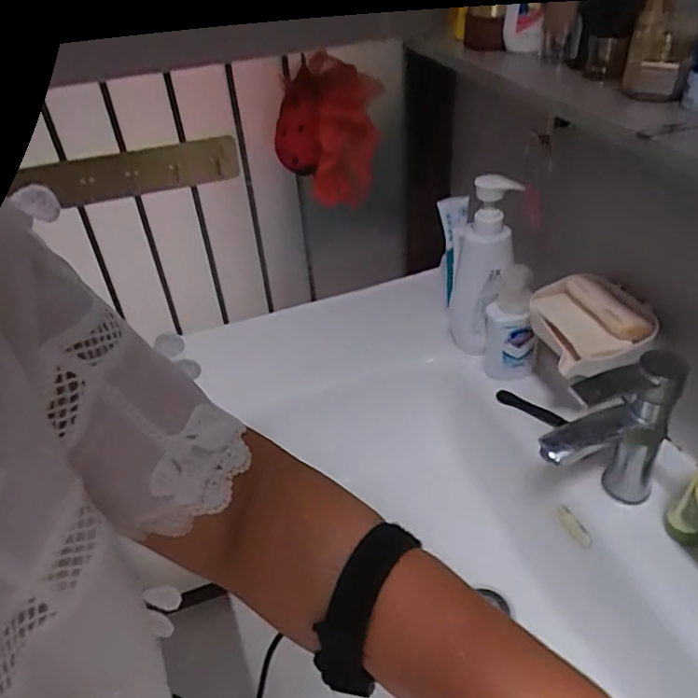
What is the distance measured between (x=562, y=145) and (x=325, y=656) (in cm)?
49.8

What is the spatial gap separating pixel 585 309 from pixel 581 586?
0.294 meters

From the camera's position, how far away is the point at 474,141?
0.751 m

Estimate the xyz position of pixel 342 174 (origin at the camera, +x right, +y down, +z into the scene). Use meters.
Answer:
(-0.010, -0.236, 0.798)

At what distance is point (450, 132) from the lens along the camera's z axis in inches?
30.97

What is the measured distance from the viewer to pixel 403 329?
87.3cm

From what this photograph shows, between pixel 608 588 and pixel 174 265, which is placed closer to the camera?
pixel 608 588

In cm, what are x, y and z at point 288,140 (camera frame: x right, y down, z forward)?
(-7.7, -26.8, 75.4)

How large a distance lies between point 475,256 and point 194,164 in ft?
1.298

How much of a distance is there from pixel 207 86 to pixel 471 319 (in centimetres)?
45.6

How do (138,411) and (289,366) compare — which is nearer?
(138,411)

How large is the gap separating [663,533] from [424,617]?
42.8cm

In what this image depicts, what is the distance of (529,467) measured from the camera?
2.326 ft

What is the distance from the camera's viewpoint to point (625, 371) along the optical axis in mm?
538

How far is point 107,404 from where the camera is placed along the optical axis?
0.844ft

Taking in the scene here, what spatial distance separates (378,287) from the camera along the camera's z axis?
94.3 cm

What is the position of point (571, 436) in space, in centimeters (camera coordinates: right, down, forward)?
(21.1, 8.3, 55.8)

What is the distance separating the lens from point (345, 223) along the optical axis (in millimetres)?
884

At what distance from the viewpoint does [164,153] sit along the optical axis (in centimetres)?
78.2

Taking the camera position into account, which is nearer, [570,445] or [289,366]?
[570,445]

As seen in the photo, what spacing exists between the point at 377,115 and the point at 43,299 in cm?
71.9

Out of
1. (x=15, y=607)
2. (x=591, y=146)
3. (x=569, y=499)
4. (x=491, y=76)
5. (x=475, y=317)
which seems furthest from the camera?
(x=475, y=317)

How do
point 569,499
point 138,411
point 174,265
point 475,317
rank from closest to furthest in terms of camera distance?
1. point 138,411
2. point 569,499
3. point 475,317
4. point 174,265
